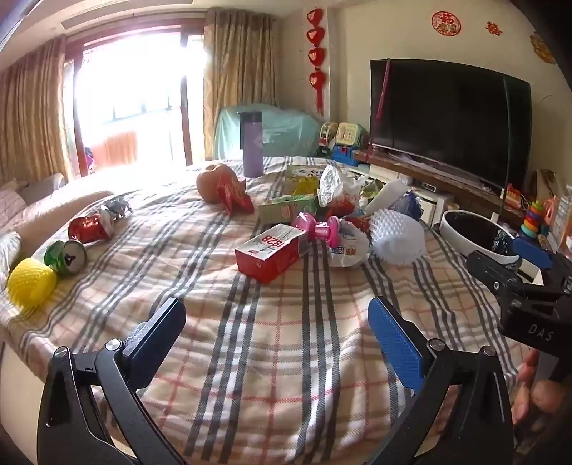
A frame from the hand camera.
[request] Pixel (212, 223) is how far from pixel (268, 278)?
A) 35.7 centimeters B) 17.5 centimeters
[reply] B
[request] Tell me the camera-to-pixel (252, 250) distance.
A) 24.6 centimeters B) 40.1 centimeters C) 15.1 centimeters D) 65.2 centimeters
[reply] A
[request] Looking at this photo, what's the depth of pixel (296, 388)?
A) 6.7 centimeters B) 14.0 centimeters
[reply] B
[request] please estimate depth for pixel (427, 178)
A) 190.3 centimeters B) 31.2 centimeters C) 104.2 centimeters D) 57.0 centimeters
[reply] C
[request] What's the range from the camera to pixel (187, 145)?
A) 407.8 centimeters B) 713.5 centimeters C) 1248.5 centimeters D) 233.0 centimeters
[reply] D
